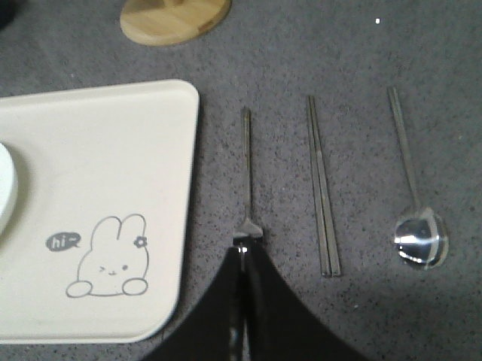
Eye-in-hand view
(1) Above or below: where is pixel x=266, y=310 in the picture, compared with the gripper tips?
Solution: In the picture, pixel x=266, y=310 is below the gripper tips.
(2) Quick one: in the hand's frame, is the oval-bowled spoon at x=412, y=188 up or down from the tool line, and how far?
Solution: The gripper should go 4.8 centimeters down.
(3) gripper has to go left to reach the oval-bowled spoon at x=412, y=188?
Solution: No
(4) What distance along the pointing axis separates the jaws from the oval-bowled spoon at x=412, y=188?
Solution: Still 18.3 centimeters.
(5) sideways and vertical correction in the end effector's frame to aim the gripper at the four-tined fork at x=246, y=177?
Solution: Move the gripper 0.3 centimeters right and 5.0 centimeters down.
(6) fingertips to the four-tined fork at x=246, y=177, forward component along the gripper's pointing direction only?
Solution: Roughly 21.2 centimeters.
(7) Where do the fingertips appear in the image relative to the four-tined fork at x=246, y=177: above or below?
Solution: The fingertips appear below the four-tined fork at x=246, y=177 in the image.
